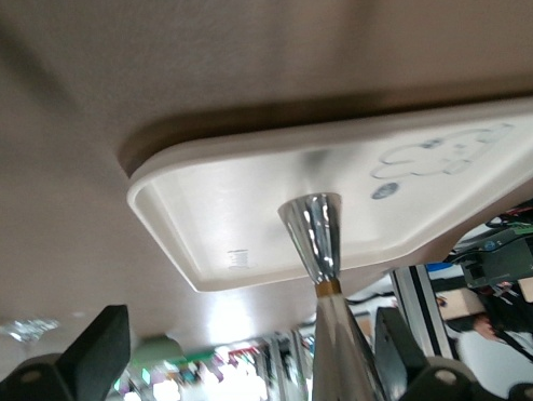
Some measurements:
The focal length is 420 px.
> Is the silver jigger beyond where the jaws end up after a 91 mm advance along their pointing direction?
no
> Is the silver jigger to the gripper's left or to its right? Tell me briefly.
Should be right.
> The silver jigger: does the gripper go up or down in its camera picture to point straight at it? Tell me briefly.
Nudge it down.
